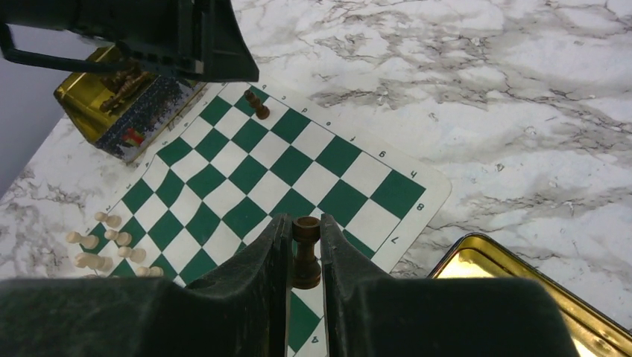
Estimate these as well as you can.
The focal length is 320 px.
With respect to the gripper tips, the lateral displacement of the gold tin at x=477, y=258 is 5 inches right.
The dark brown pawn at x=261, y=111 lies to the gripper's left.
To line the gripper up with the board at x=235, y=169, it needs to move 3 inches left.
